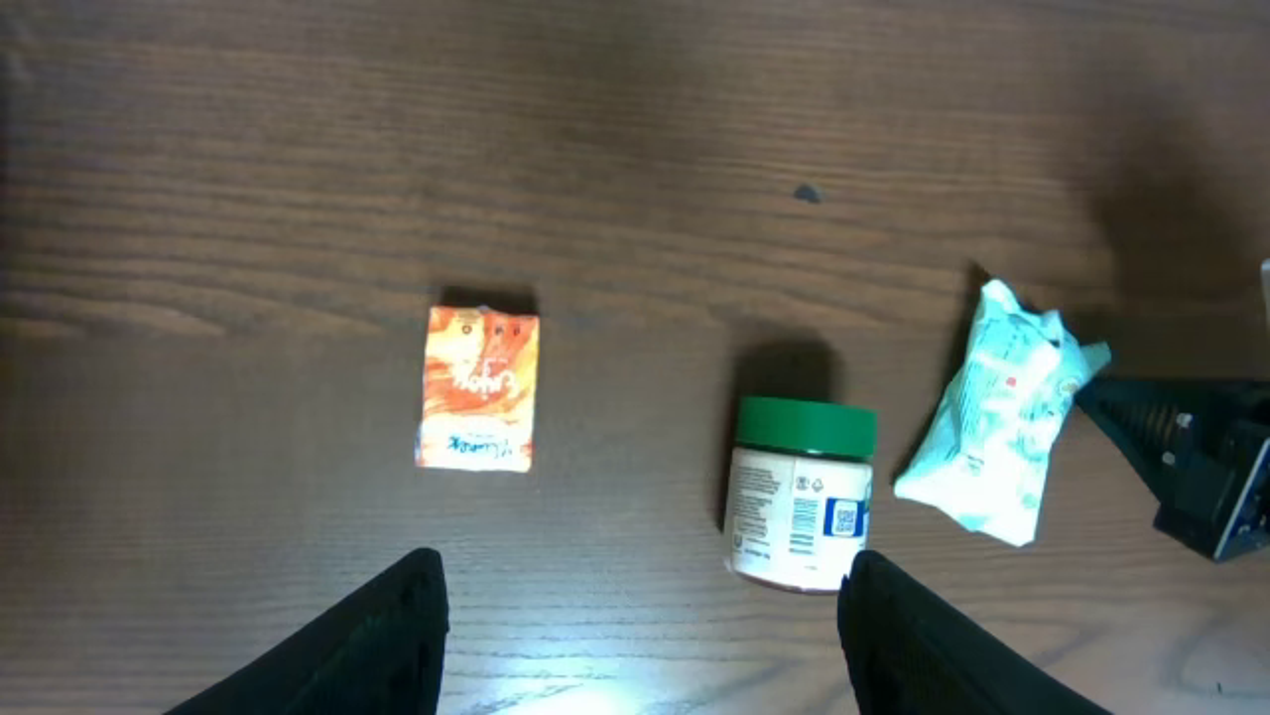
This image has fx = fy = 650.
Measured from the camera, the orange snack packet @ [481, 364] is thirty centimetres away.
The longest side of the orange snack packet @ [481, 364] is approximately seven centimetres.
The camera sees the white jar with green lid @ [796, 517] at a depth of twenty-eight centimetres.
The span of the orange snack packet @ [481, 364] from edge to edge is five centimetres.
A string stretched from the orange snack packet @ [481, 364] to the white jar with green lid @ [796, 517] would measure sixteen centimetres.
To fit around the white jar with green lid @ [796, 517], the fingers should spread six centimetres.
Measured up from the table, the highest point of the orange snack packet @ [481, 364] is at three centimetres.
